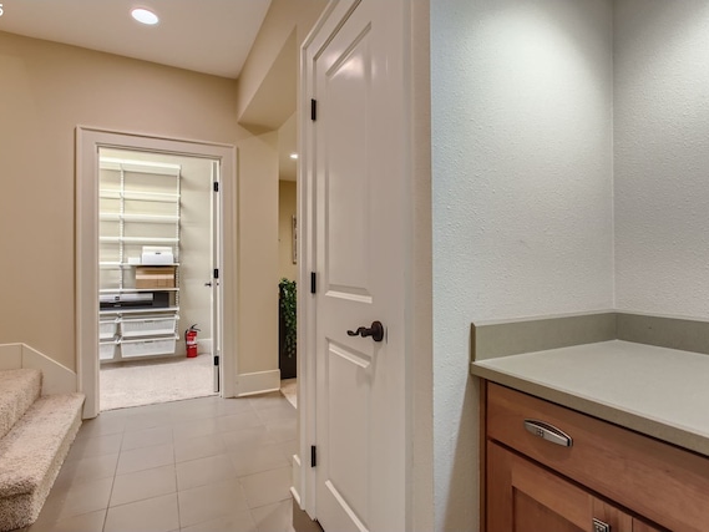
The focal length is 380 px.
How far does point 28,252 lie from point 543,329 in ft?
10.6

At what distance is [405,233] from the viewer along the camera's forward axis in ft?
3.32

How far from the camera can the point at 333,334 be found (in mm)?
1425

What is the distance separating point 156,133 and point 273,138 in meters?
0.96

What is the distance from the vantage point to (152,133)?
9.65ft

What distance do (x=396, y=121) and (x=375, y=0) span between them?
44 cm

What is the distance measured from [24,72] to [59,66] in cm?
22

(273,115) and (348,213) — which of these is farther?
(273,115)

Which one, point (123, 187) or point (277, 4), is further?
point (123, 187)

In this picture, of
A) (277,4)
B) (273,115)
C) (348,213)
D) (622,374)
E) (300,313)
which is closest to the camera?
(622,374)

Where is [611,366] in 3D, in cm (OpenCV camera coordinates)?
(64, 25, 96)

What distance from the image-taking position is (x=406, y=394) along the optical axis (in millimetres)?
1005

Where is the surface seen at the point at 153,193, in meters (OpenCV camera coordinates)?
(-2.51, -0.90, 4.63)

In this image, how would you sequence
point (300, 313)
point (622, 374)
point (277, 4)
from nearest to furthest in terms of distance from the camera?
point (622, 374)
point (300, 313)
point (277, 4)

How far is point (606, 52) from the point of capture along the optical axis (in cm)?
132

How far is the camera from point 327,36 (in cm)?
147

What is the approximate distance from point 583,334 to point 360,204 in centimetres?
82

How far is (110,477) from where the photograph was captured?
1973 millimetres

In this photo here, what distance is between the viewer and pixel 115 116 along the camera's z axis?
9.31ft

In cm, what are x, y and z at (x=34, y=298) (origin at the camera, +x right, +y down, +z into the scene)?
(-228, 23, 262)

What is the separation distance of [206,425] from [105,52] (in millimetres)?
2888

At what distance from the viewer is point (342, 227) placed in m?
1.37

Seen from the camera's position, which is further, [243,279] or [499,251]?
[243,279]
